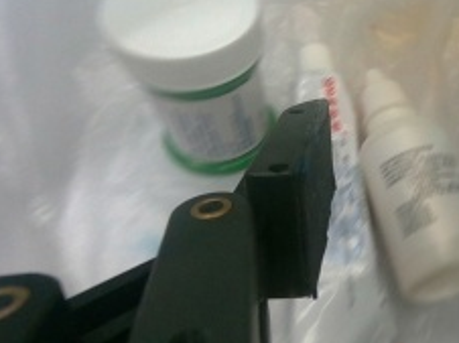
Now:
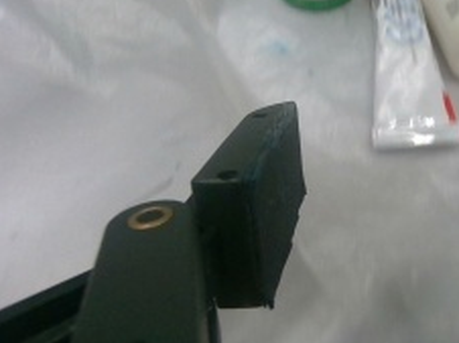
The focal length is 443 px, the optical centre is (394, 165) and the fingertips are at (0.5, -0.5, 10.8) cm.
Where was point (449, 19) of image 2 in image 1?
[401, 235]
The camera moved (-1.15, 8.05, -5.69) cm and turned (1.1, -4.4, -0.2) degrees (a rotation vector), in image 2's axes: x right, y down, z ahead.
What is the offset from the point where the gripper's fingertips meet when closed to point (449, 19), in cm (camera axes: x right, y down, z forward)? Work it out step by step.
Same point in image 1: (401, 235)
Lens distortion: small
With the camera's turn undone = (401, 235) rotated by (-1.1, 4.4, 0.2) degrees = (435, 244)
Shift in y = 244 - 19 = 225 px
Pixels from centre = 244 - 165 = 79 px
Depth = (focal length · move down - pixels from centre · move ahead) / shift = (443 · 8.05 - 79 · (-5.69)) / 225 = (3566.15 - (-449.51)) / 225 = 4015.66 / 225 = 17.8 cm
Right of the camera = (x - centre x) · depth / focal length = (449 - 394) · 17.8 / 443 = 2.2 cm
Down from the camera = (y - centre y) · depth / focal length = (19 - 165) · 17.8 / 443 = -5.9 cm
From the fingertips = (right, down, depth) - fingertips = (2.2, -5.9, 17.8) - (0.5, -0.5, 10.8) = (1.7, -5.4, 7.0) cm
Is that point where the fingertips would close? no
